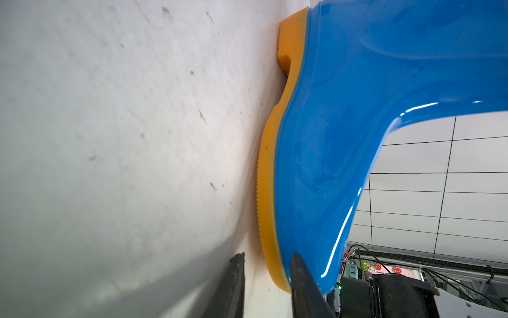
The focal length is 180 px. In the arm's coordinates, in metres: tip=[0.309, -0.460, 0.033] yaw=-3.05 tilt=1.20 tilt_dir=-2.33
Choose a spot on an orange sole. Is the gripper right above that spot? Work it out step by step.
Orange sole: at (268, 193)
Where the gripper would land: (260, 260)
Offset right in the image ≈ -0.002 m
Offset up in the image ≈ 0.032 m
Image right, in the arm's axes = (cos(yaw), sin(yaw)) = (cos(-3.05), sin(-3.05)) = (-0.996, -0.091)
Image up, in the arm's axes = (-sin(yaw), cos(yaw)) = (0.091, -0.996)
Move = offset right × image right + offset up × image up = -0.002 × (-0.996, -0.091) + 0.032 × (0.091, -0.996) = (0.005, -0.032) m
New position = tip + move = (0.309, -0.460) + (0.005, -0.032) = (0.314, -0.492) m
Distance to move = √(0.005² + (-0.032)²) = 0.032 m
Lined up (within 0.02 m)? 0.032 ≥ 0.02, so no
